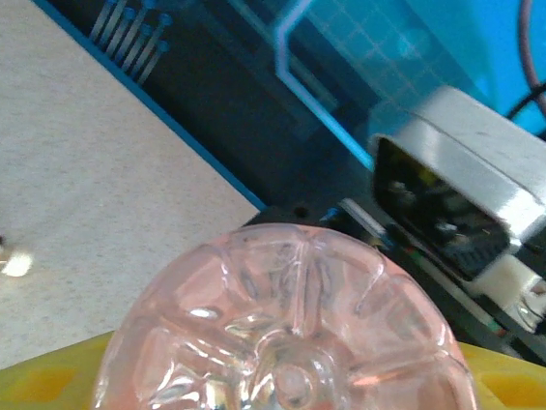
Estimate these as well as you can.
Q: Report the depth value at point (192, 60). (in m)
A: 0.648 m.
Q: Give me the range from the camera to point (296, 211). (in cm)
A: 15.6 cm.
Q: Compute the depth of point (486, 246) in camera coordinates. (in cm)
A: 10.4 cm.
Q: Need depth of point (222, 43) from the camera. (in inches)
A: 24.3 in.
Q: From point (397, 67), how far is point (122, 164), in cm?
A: 43.7 cm.
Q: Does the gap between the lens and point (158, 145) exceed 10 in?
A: Yes.
